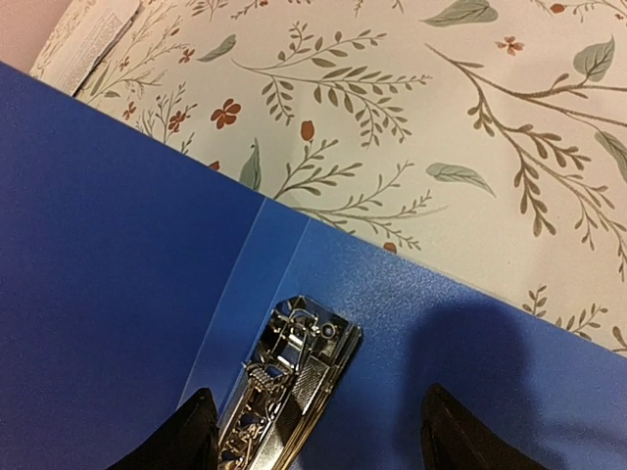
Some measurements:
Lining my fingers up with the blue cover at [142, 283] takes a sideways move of 2.3 inches left.
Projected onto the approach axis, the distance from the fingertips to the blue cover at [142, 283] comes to 0.9 inches.
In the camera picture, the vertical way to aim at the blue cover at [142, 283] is up.
